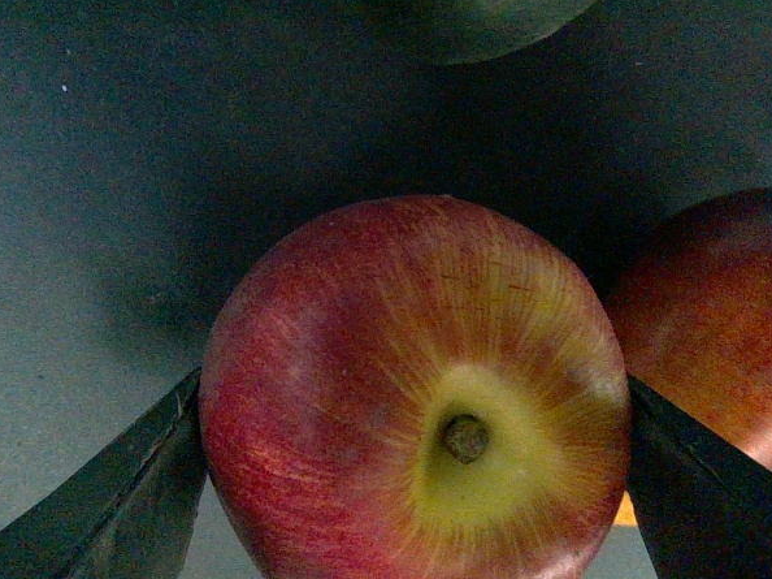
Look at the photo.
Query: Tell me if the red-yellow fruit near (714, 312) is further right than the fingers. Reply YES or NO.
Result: YES.
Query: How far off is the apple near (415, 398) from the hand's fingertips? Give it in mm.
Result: Distance is 27 mm.
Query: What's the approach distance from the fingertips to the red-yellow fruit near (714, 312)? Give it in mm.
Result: Roughly 21 mm.
